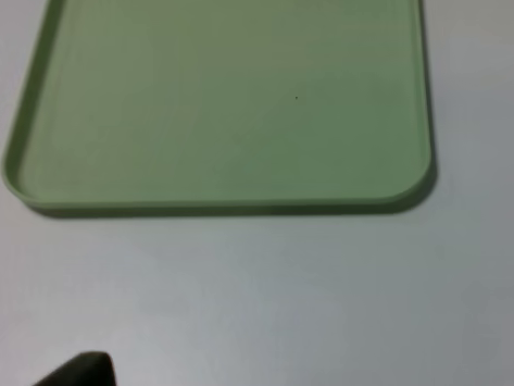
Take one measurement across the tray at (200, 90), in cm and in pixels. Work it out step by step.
Actual size: about 26.6 cm
Edge pixels: (24, 90), (426, 90)
Size in pixels = 426 - 24 = 402 px
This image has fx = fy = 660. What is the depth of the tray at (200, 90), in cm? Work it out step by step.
Distance = focal length * actual size / size in pixels = 660 * 26.6 / 402 = 43.7 cm
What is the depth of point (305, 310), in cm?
37.2
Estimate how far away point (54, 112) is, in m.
0.44
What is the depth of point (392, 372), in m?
0.35
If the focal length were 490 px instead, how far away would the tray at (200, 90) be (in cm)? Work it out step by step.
Distance = focal length * actual size / size in pixels = 490 * 26.6 / 402 = 32.4 cm
